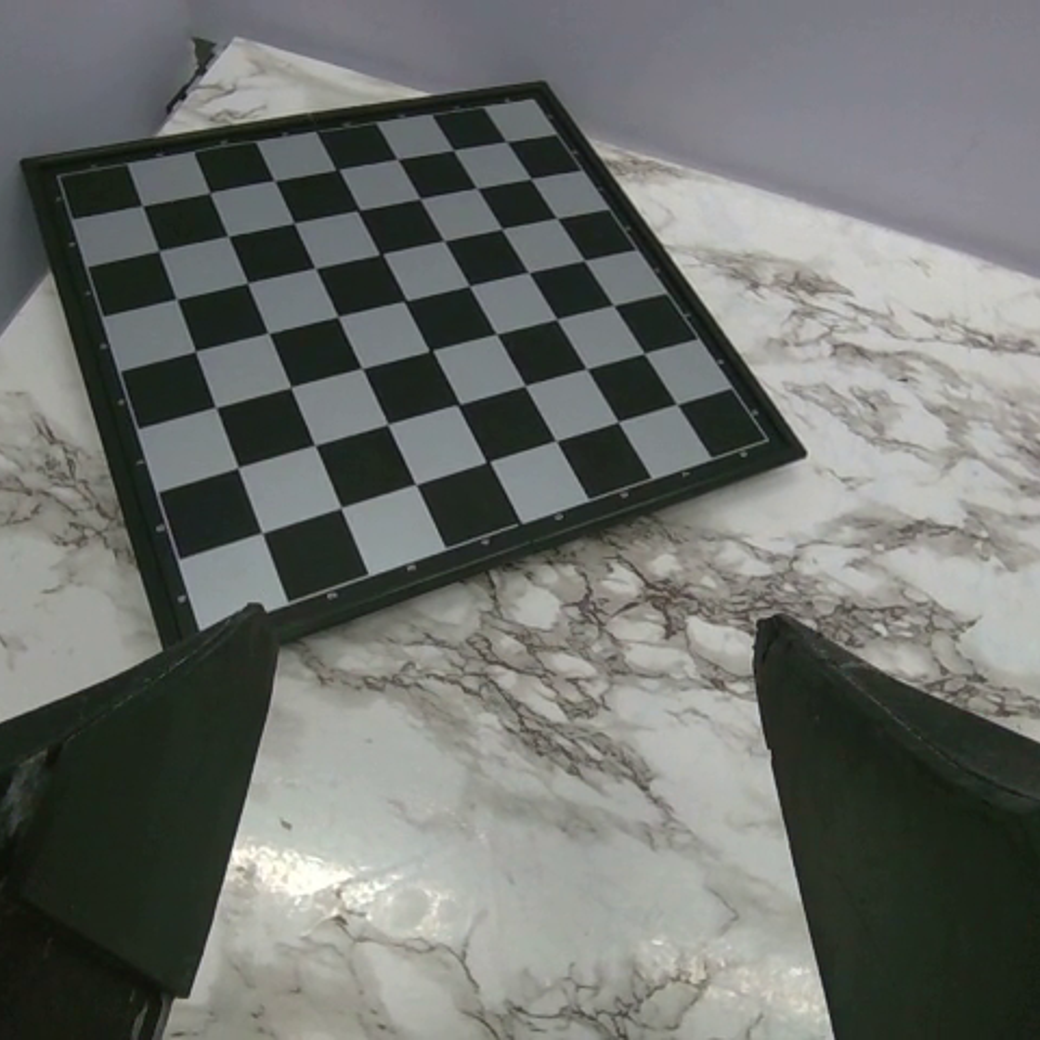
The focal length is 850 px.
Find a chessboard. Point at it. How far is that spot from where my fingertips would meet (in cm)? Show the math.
Where the fingertips would meet: pixel (511, 637), depth ≈ 14.9 cm
Chessboard: pixel (395, 352), depth ≈ 42.6 cm
Ahead = object depth − fingertip depth = 42.6 − 14.9 = 27.7 cm
Right of the fingertips ≈ -7.0 cm
Down from the fingertips ≈ -10.8 cm
Distance = √(ahead² + right² + down²) = √(27.7² + (-7.0)² + (-10.8)²) = 30.5 cm
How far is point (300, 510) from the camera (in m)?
0.374
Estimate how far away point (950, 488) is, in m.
0.470
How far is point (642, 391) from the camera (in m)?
0.440
